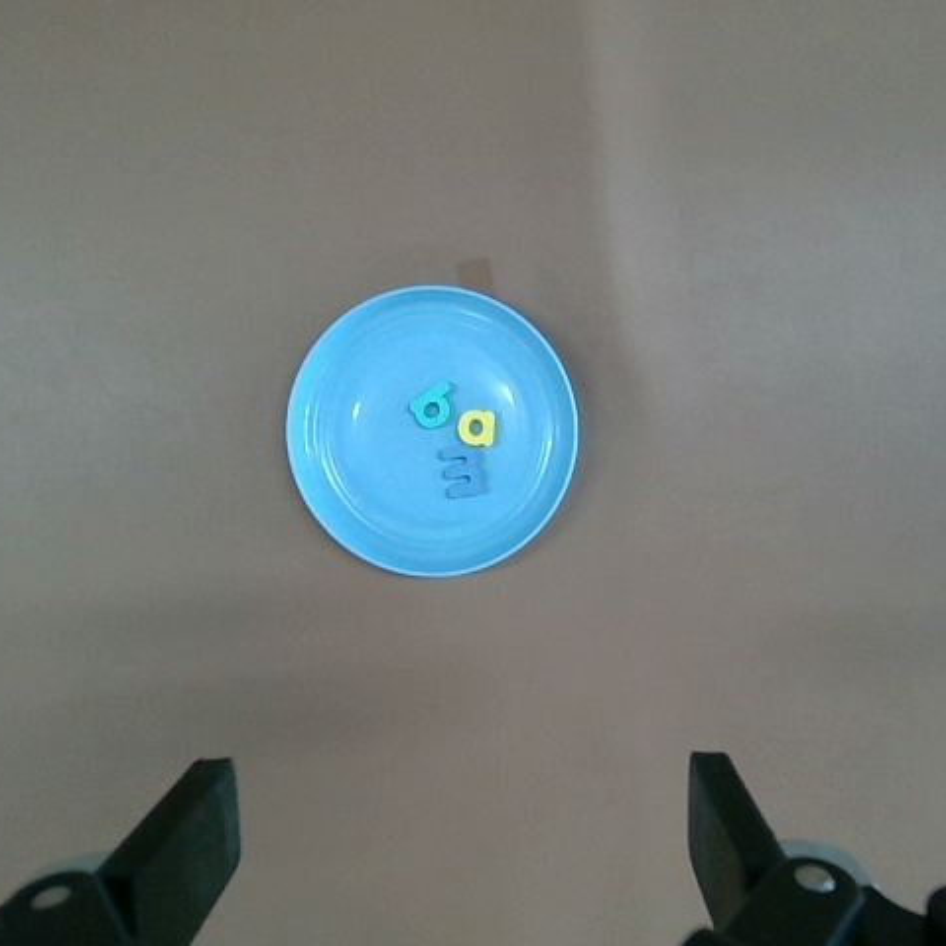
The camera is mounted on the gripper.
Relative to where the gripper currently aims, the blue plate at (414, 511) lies 6.1cm to the left and 0.8cm up.
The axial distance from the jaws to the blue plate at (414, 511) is 37.8cm.
